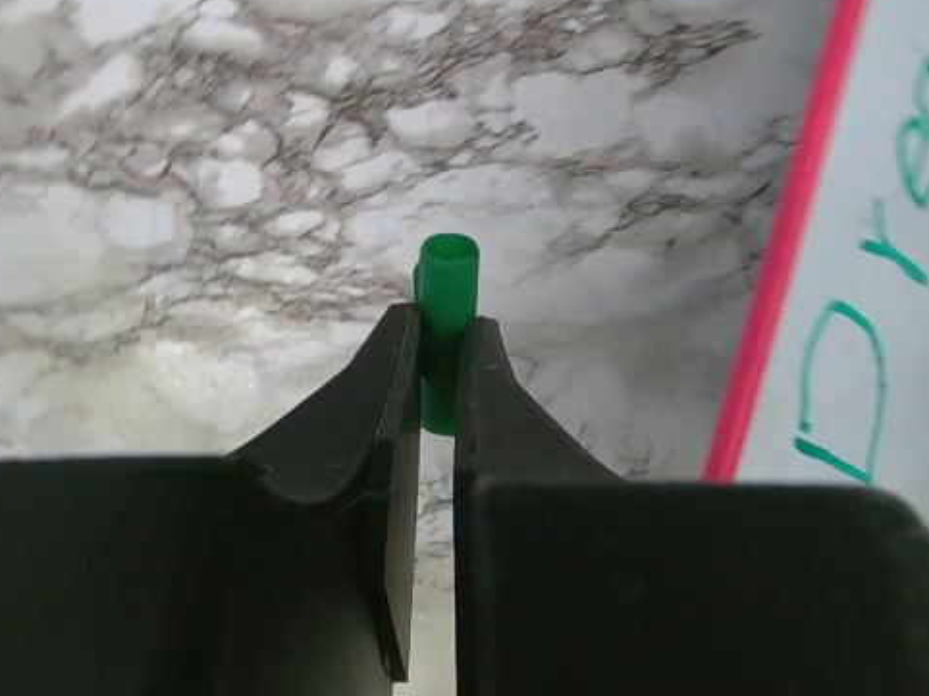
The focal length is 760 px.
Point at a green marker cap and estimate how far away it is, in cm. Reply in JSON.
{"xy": [446, 276], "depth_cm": 13.6}
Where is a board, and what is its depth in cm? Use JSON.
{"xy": [908, 363], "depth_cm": 22.3}
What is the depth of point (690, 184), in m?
0.35
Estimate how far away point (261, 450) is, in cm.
8.1
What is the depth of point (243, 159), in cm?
33.6
